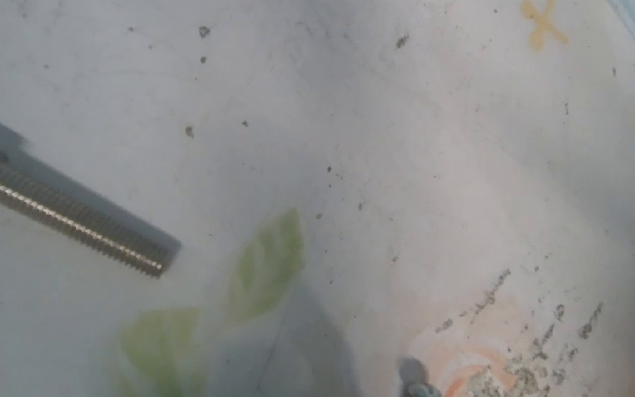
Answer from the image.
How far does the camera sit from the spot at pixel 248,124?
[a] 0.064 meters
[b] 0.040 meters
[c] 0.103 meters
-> [c] 0.103 meters
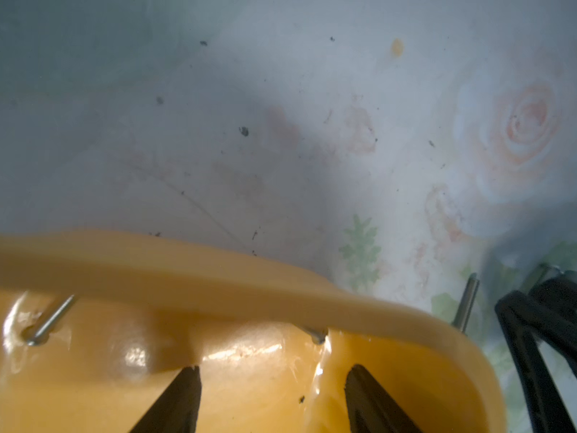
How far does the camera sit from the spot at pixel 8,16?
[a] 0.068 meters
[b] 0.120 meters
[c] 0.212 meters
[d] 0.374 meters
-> [a] 0.068 meters
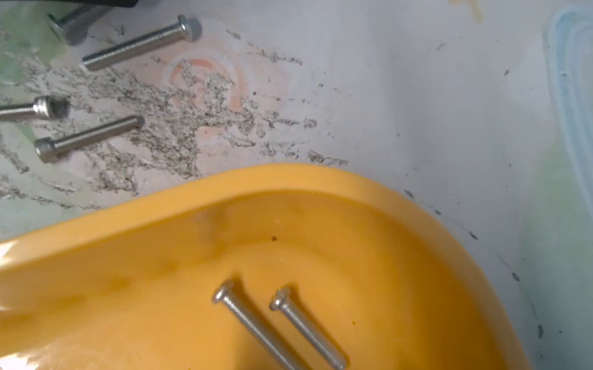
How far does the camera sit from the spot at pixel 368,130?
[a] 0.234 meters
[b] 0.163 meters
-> [b] 0.163 meters
